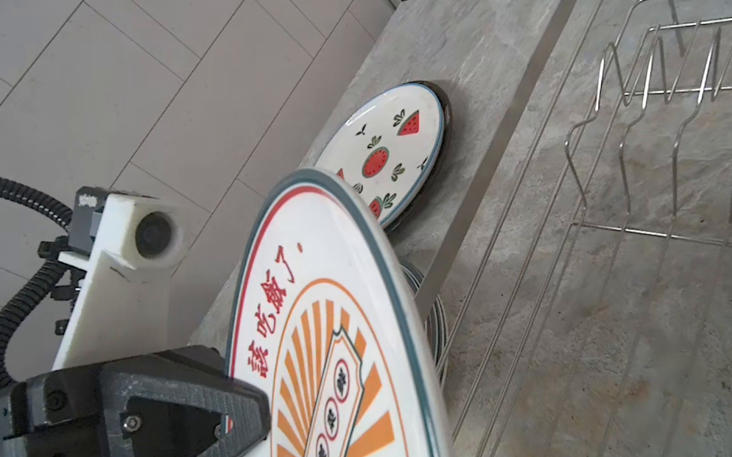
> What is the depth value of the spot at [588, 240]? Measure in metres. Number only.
0.346
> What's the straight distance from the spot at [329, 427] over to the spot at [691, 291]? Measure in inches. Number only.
9.6
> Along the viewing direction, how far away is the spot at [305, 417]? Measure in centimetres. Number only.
17.1
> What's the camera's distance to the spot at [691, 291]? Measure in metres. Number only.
0.276
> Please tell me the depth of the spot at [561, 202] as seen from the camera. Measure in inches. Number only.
15.0
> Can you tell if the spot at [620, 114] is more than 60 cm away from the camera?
no
